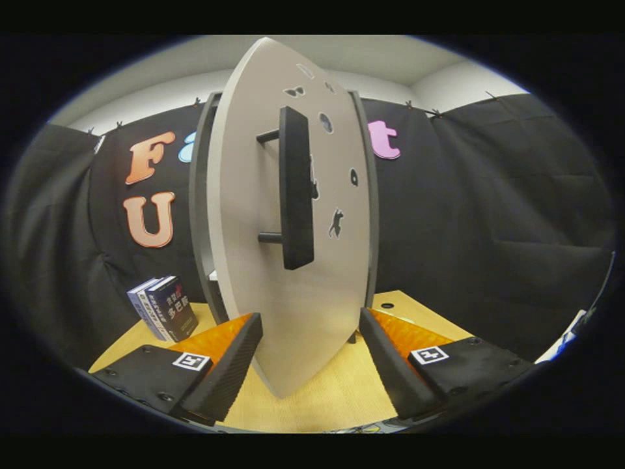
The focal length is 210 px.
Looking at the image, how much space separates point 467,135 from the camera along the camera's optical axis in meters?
0.861

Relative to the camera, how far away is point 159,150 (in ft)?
2.522

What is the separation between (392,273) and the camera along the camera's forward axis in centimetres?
104.1

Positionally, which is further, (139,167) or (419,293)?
(419,293)

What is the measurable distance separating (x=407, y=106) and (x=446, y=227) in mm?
837

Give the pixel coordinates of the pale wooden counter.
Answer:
(334, 397)

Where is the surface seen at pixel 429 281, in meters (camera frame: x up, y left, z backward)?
(-0.304, -0.677, -1.073)

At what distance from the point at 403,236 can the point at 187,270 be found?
3.539 feet

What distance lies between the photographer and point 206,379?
6.1cm

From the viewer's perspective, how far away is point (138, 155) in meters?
0.747

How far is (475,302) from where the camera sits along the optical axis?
0.944 meters

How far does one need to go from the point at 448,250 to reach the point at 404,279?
0.335 metres

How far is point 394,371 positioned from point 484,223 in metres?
1.231

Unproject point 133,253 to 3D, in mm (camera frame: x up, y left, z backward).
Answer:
(-98, 933, -818)

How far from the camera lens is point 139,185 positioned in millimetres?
776

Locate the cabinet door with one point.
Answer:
[269,215]

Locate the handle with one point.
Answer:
(296, 189)

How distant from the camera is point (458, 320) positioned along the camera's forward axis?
1029 millimetres

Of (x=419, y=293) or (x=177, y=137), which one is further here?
(x=419, y=293)
